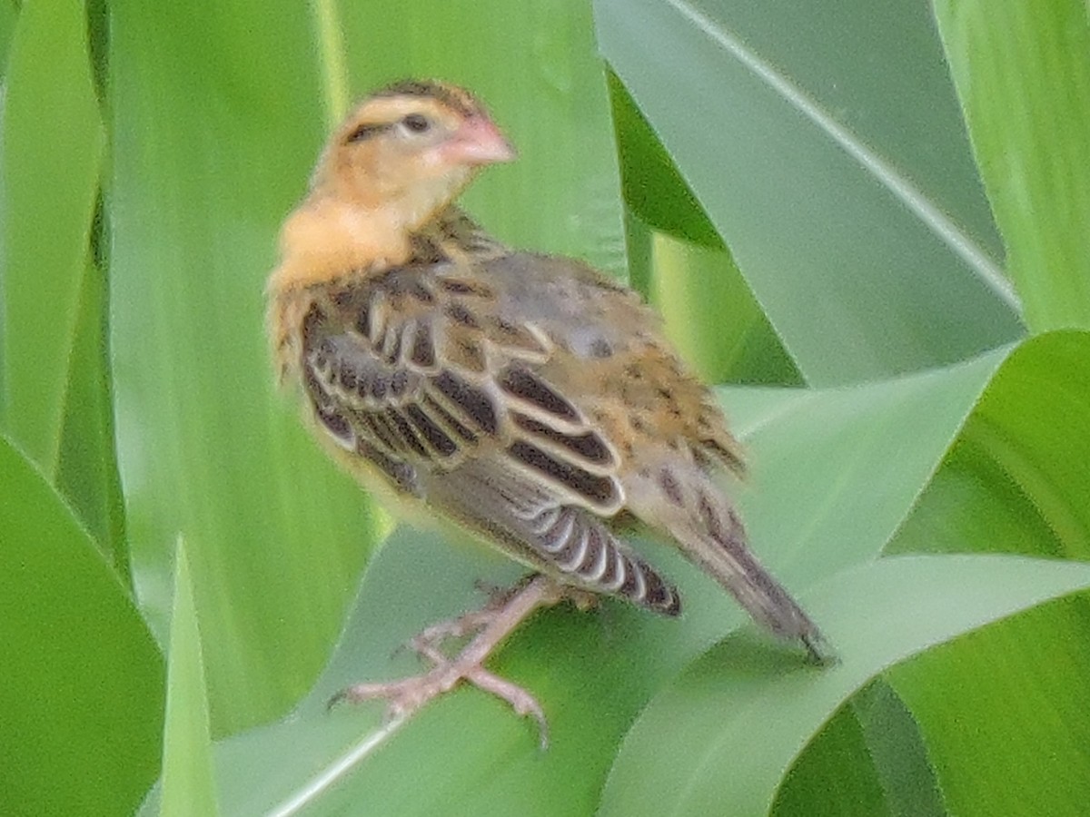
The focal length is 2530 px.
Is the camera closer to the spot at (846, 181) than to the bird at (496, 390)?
No.
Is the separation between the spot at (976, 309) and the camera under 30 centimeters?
No.
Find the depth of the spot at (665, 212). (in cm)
46.8 centimeters.
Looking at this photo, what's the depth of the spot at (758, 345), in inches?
18.7 inches.
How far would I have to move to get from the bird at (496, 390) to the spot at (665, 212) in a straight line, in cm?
9.6 centimeters.
